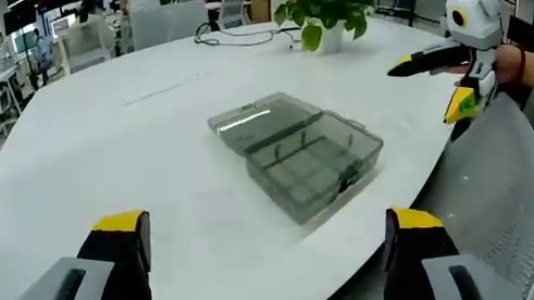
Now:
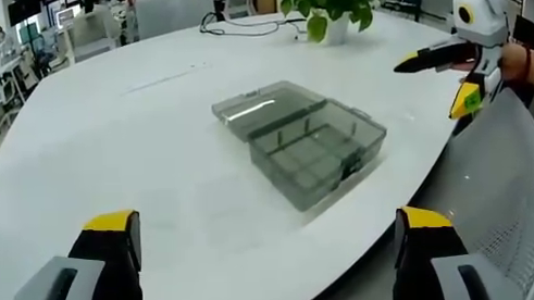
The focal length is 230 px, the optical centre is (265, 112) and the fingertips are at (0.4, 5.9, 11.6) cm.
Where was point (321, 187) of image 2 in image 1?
[318, 200]
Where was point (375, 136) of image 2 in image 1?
[372, 148]
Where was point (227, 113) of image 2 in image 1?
[222, 125]
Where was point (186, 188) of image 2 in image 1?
[184, 201]
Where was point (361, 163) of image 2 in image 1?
[358, 175]
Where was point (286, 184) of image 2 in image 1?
[282, 198]
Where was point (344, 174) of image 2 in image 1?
[341, 187]
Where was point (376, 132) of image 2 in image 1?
[373, 143]
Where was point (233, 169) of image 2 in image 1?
[229, 182]
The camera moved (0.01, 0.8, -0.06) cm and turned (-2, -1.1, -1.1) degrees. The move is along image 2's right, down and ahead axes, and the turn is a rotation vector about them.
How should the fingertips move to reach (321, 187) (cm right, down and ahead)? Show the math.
In image 1: (318, 200)
Lens distortion: small
Corrected for the turn = (318, 200) rotated by (2, 1.1, 1.1) degrees = (320, 192)
Shift in y = 192 - 187 = 5 px, too small to triangulate
Depth ≈ 22.8 cm
Right of the camera ≈ 5.9 cm
Down from the camera ≈ 7.9 cm
From the fingertips = (right, down, depth) - fingertips = (5.9, 7.9, 22.8) - (0.4, 5.9, 11.6) = (5.5, 2.0, 11.2) cm
Between the fingers? no
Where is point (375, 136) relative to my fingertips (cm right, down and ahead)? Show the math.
In image 1: (372, 148)
Lens distortion: small
Corrected for the turn = (372, 148) rotated by (2, 1.1, 1.1) degrees = (376, 142)
Shift in y = 142 - 136 = 6 px, too small to triangulate
Depth ≈ 29.8 cm
Right of the camera ≈ 15.6 cm
Down from the camera ≈ 3.4 cm
From the fingertips = (right, down, depth) - fingertips = (15.6, 3.4, 29.8) - (0.4, 5.9, 11.6) = (15.2, -2.5, 18.2) cm
Between the fingers? no
